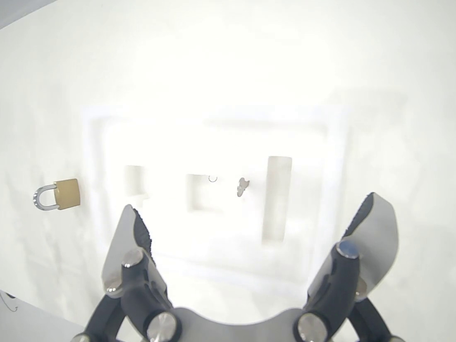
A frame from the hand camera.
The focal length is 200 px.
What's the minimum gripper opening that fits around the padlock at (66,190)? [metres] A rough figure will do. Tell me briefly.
From the image, the width of the padlock at (66,190) is estimated at 0.04 m.

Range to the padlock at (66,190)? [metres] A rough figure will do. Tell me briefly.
Measured from the camera, the padlock at (66,190) is 0.29 m away.

